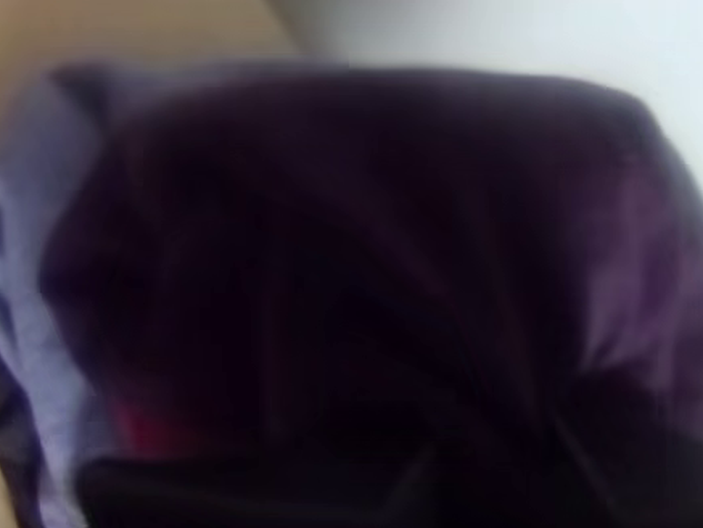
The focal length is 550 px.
1. In this picture, how far from the camera is the spot at pixel (x=587, y=34)? In inches, please.
~13.5 inches
2. What's the camera depth reading for the spot at pixel (x=164, y=60)? In inches, please.
~8.8 inches
3. Length of the straight line joining the spot at pixel (x=275, y=44) and the spot at pixel (x=164, y=60)? In inches, please.
~3.0 inches
4. Need depth of the spot at pixel (x=682, y=84) from the camera. In inches, please.
~13.3 inches
5. What's the camera's distance to the spot at pixel (x=180, y=36)? In inches, please.
~9.1 inches
